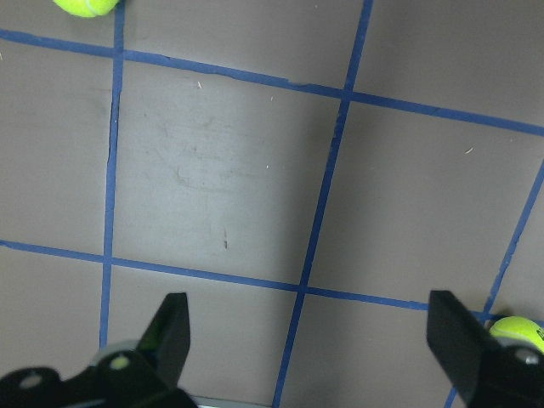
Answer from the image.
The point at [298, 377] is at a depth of 0.540 m.
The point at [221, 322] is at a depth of 0.510 m.
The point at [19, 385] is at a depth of 0.089 m.
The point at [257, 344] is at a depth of 0.521 m.
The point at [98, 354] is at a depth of 0.514 m.
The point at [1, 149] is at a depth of 0.435 m.
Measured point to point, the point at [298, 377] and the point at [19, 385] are 0.499 m apart.
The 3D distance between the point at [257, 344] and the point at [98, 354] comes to 0.206 m.
